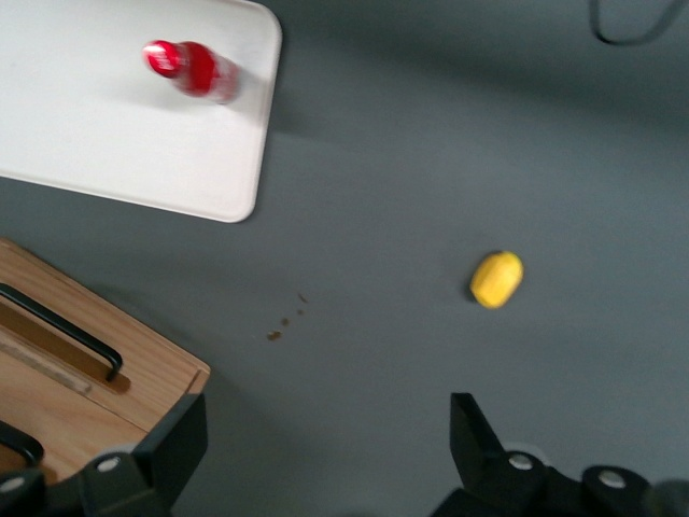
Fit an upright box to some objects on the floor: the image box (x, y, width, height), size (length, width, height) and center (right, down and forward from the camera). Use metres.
1. yellow oval object: [470, 251, 53, 58], [0.080, 0.052, 0.043], [0.209, 0.025, 0.577] m

